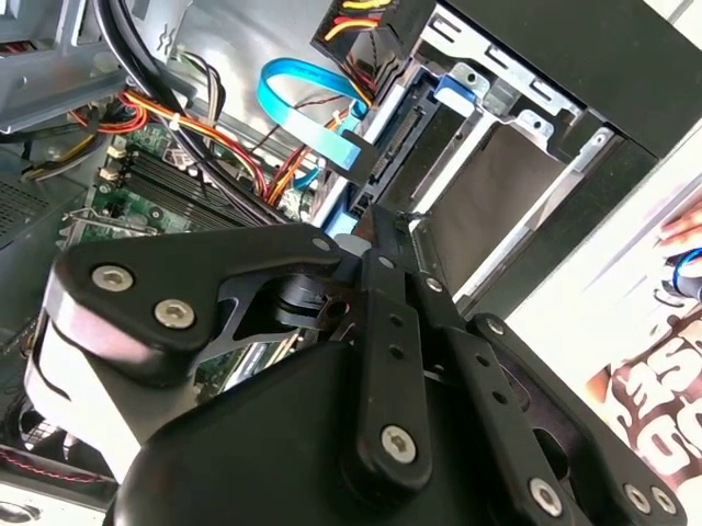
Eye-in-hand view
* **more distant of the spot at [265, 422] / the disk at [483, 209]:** the disk at [483, 209]
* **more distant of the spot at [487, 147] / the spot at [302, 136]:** the spot at [487, 147]
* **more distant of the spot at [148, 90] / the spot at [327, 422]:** the spot at [148, 90]
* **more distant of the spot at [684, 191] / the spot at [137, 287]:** the spot at [684, 191]
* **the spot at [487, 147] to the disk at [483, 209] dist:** 6.3 centimeters
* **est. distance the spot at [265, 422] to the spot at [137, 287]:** 3.1 centimeters
